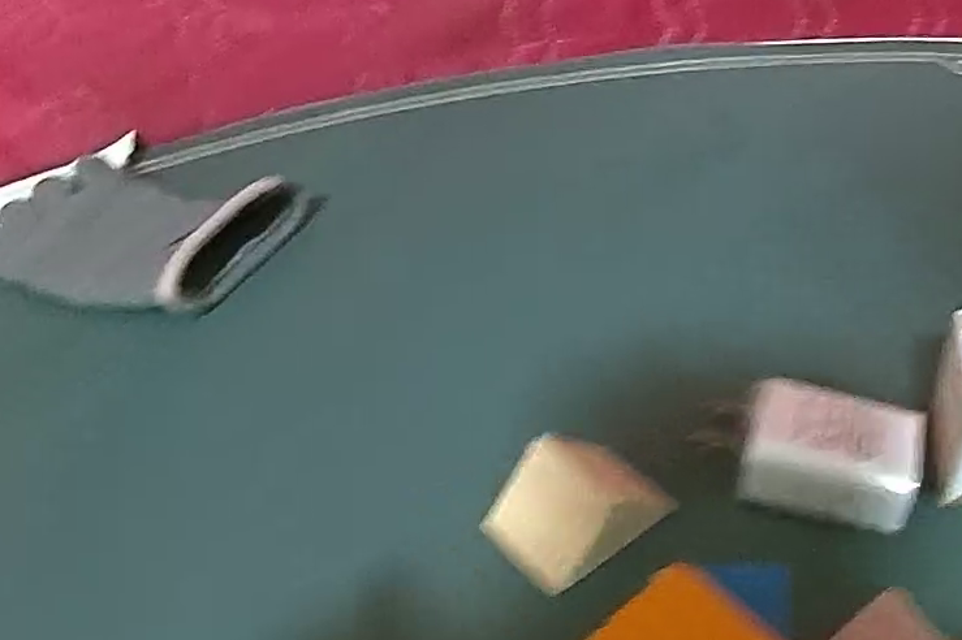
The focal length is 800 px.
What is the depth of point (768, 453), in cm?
18.3
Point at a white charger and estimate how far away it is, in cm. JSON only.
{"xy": [829, 452], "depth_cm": 17.9}
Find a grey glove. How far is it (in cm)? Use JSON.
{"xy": [147, 241], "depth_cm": 31.9}
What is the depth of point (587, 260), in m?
0.289
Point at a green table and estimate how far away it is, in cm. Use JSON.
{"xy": [427, 332], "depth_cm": 27.0}
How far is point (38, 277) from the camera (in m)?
0.330
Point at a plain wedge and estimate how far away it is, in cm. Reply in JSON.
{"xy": [569, 507], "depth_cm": 18.9}
